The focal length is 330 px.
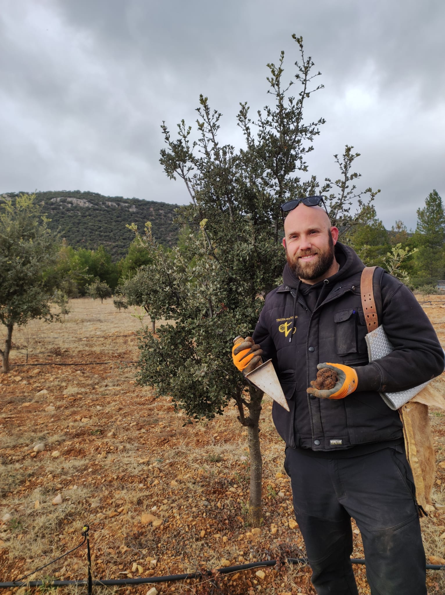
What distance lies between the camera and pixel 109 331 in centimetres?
1823

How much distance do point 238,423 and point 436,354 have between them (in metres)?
5.45

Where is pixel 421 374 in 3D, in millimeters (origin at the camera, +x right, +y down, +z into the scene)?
(1145, 441, 1895)

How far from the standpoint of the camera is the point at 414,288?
3167 centimetres

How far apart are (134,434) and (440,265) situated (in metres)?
39.0

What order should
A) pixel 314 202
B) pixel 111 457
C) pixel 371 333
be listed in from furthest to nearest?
pixel 111 457, pixel 314 202, pixel 371 333

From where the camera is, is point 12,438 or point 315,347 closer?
point 315,347

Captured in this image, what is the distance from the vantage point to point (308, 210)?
2340 mm

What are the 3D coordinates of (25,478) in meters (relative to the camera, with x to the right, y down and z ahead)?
(-2.88, 2.65, 4.81)

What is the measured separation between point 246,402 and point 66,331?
666 inches

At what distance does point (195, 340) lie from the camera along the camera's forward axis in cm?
307

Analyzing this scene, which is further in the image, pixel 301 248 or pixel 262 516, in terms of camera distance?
pixel 262 516

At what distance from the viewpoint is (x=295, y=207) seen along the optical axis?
7.94 feet

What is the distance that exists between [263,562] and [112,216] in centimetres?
8168

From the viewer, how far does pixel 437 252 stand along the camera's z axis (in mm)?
35875

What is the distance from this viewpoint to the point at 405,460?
1919mm

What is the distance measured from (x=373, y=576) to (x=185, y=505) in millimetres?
2798

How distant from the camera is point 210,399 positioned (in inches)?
130

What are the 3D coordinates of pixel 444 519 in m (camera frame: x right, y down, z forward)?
(2.50, 2.50, 3.71)

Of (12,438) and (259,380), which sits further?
(12,438)

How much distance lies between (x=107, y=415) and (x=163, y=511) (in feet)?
12.0

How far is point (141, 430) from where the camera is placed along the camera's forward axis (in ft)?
21.3

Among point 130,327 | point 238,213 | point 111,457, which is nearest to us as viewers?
point 238,213
